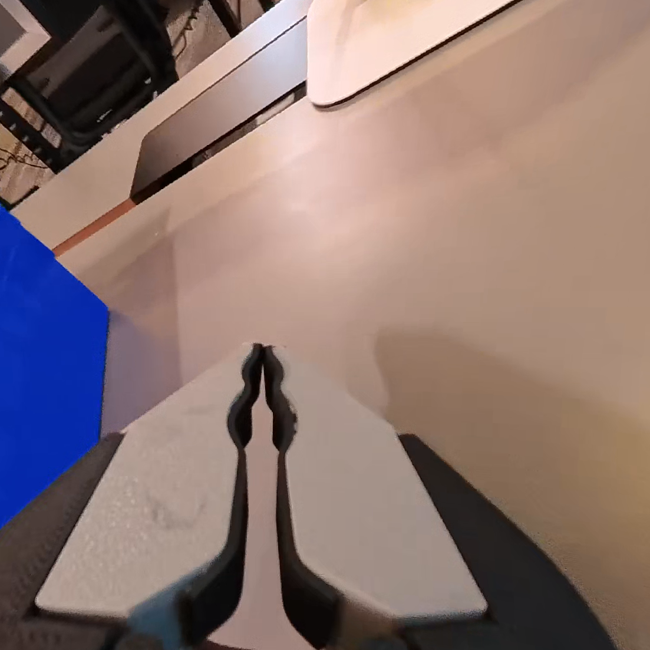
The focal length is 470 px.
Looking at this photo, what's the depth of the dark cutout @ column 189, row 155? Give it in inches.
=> Approx. 15.7 in
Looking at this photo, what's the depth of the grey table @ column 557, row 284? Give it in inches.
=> Approx. 7.2 in
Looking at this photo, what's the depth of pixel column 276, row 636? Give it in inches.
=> Approx. 6.0 in
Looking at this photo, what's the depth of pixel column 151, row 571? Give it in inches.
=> Approx. 2.4 in
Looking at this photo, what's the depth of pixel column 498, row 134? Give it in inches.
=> Approx. 9.5 in
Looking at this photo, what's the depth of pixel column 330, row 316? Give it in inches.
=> Approx. 8.9 in
